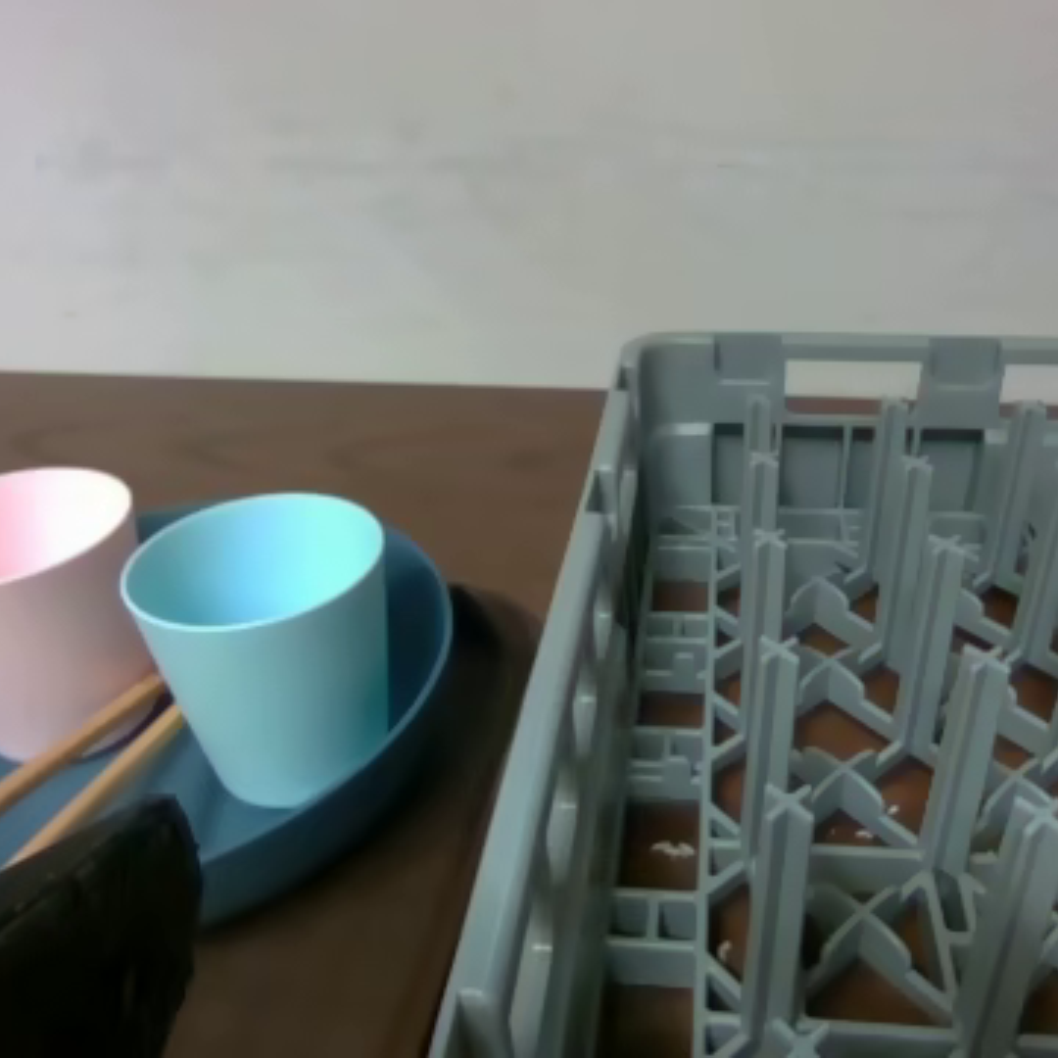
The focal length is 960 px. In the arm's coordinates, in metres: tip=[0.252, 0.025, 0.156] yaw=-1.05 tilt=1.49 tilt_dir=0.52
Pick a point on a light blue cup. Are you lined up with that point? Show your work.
Light blue cup: pixel (251, 583)
Going straight down, the gripper lands: below the image
Offset right in the image ~ -0.132 m
Offset up in the image ~ 0.200 m
Image right, in the arm's axes = (cos(yaw), sin(yaw)) = (cos(-1.05), sin(-1.05)) = (0.498, -0.867)
Image up, in the arm's axes = (-sin(yaw), cos(yaw)) = (0.867, 0.498)
Move = offset right * image right + offset up * image up = -0.132 * (0.498, -0.867) + 0.200 * (0.867, 0.498) = (0.108, 0.214) m
Target = tip + move = (0.252, 0.025) + (0.108, 0.214) = (0.360, 0.239) m
Distance to move = sqrt(0.108**2 + 0.214**2) = 0.240 m
Lined up (within 0.02 m)? 0.240 >= 0.02, so no
